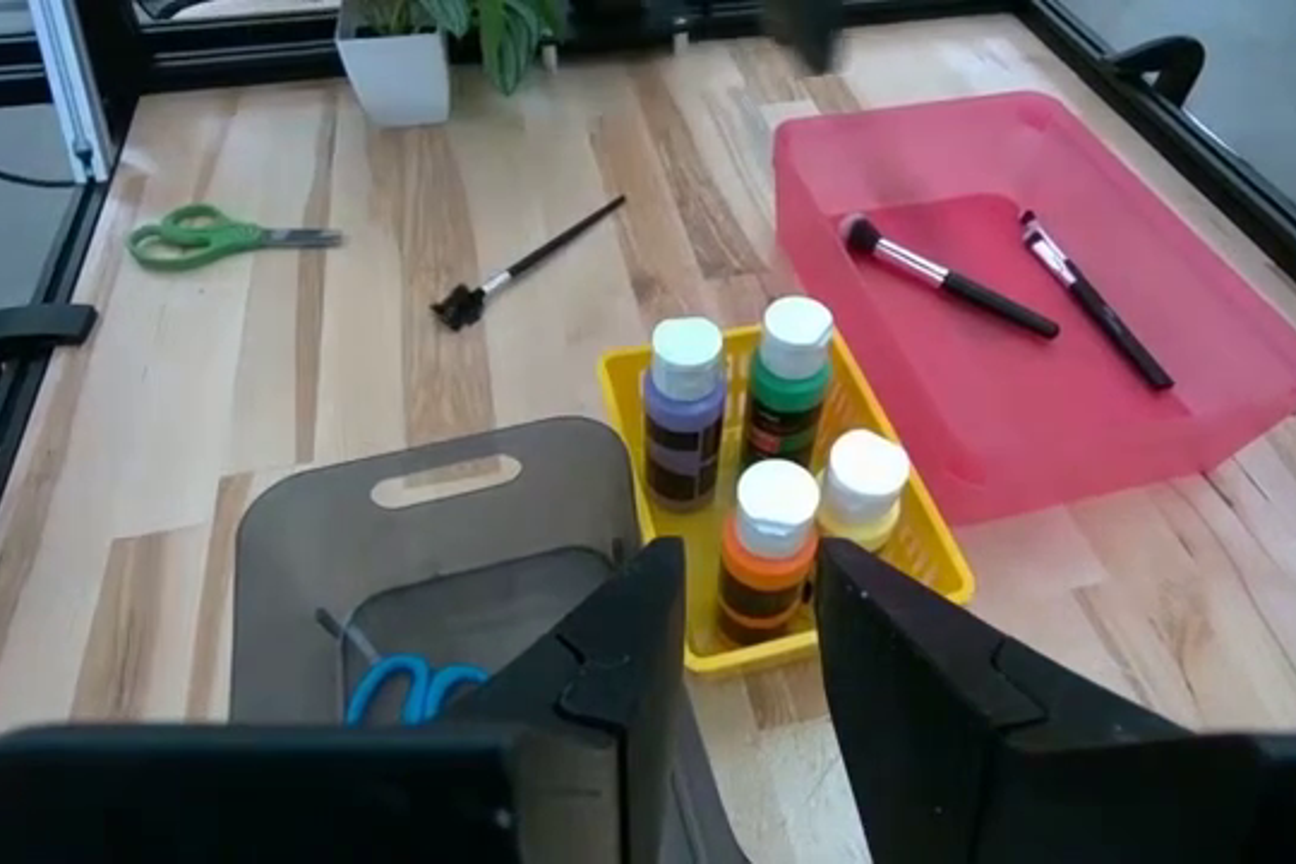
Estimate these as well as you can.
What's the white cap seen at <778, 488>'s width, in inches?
approximately 0.9 inches
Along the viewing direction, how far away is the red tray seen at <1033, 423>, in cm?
approximately 40.9 centimetres
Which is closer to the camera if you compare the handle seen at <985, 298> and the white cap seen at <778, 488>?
the white cap
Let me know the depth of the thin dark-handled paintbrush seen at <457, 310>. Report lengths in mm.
approximately 443 millimetres
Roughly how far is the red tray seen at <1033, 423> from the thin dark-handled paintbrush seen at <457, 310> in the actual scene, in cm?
approximately 32.0 centimetres
